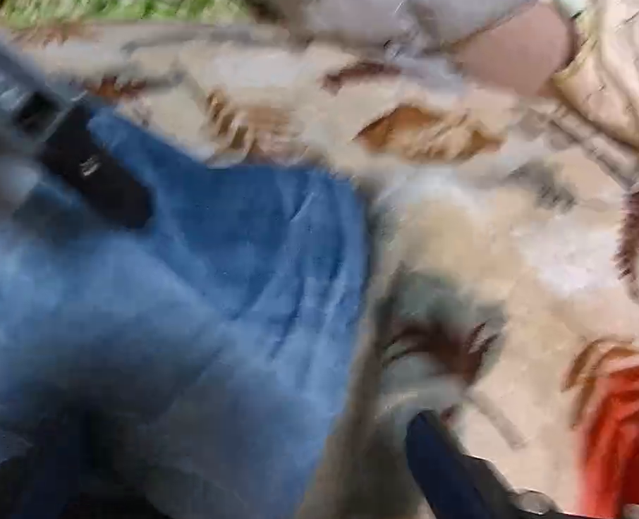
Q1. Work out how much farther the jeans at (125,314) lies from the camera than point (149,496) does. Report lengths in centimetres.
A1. My estimate is 2.7 centimetres.

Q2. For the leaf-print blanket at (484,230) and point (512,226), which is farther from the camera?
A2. Point (512,226) lies farther out.

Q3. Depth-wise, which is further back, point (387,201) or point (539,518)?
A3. It would be point (387,201).

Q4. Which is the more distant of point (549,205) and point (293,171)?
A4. I think point (549,205).

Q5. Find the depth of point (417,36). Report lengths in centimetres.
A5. The depth is 47.0 centimetres.

